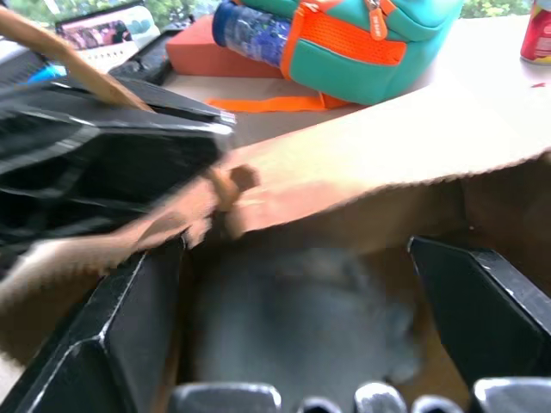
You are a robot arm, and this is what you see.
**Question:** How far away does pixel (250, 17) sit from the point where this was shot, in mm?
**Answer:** Looks like 331 mm.

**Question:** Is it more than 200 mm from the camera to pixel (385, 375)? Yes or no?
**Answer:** No

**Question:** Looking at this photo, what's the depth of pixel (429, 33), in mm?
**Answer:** 287 mm or so.

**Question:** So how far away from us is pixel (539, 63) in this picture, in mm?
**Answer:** The depth is 322 mm.

